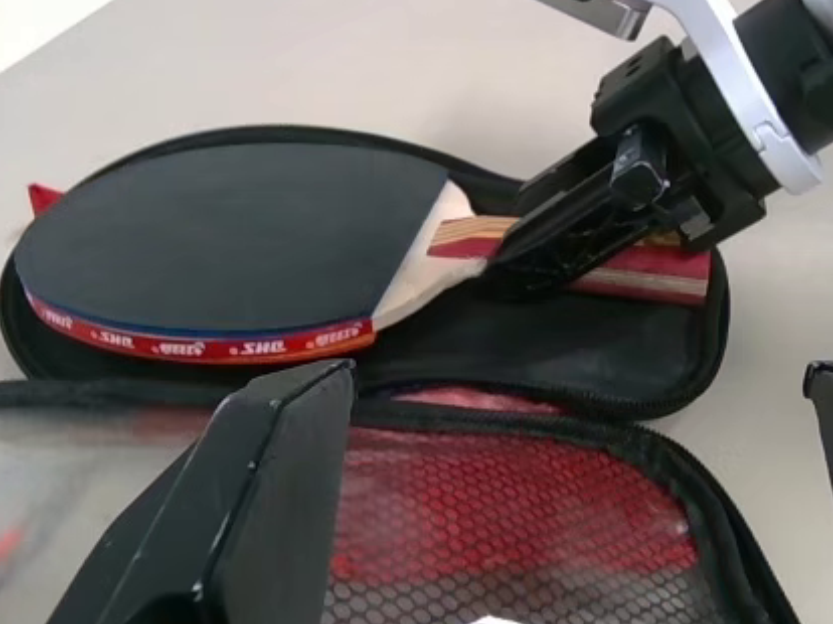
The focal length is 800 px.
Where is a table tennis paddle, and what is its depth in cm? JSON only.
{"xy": [159, 294], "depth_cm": 26.5}
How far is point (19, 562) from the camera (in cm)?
22.4
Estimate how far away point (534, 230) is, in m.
0.257
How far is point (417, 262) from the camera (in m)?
0.281
